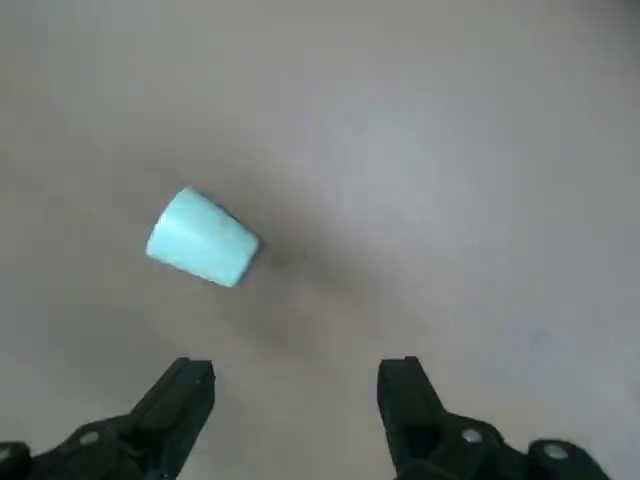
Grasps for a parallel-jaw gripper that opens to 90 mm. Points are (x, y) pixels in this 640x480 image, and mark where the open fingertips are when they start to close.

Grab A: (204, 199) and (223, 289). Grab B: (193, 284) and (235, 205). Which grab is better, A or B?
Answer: B

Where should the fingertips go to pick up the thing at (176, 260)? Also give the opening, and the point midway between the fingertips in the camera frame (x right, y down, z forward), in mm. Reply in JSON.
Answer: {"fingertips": [[198, 282], [229, 202]], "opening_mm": 85, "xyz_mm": [-105, -1, 371]}

